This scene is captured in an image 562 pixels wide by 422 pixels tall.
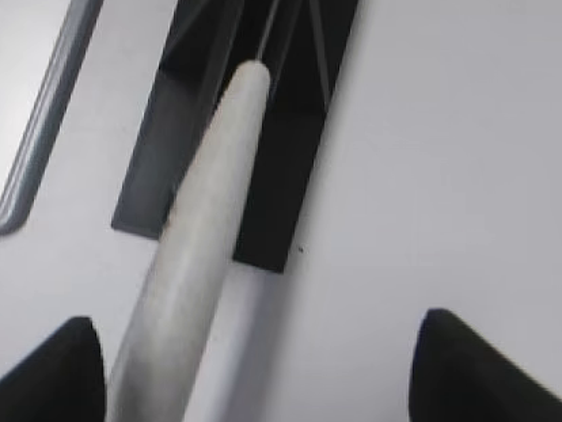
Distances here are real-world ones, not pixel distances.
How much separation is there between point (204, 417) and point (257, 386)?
27 mm

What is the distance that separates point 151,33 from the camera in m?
0.300

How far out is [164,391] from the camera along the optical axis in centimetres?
14.7

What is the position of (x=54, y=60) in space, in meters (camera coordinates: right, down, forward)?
(-0.097, -0.065, 0.288)

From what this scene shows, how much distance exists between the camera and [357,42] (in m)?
0.313

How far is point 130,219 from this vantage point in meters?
0.290

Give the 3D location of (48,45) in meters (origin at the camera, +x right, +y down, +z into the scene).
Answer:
(-0.100, -0.071, 0.288)

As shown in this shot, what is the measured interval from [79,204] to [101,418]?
0.620 feet

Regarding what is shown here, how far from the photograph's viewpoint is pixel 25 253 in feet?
0.940

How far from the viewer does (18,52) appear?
11.29 inches

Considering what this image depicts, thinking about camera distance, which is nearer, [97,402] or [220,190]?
[97,402]

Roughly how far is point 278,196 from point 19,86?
0.121 metres

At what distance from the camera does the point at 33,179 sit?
28.6 cm

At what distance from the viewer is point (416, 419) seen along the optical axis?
0.119 m

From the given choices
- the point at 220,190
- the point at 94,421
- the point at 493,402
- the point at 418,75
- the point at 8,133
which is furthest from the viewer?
the point at 418,75

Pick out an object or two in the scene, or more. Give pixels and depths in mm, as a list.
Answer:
- knife handle (178, 337): 149 mm

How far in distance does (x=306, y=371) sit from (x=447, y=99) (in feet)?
0.466

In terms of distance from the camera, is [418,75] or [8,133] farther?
[418,75]
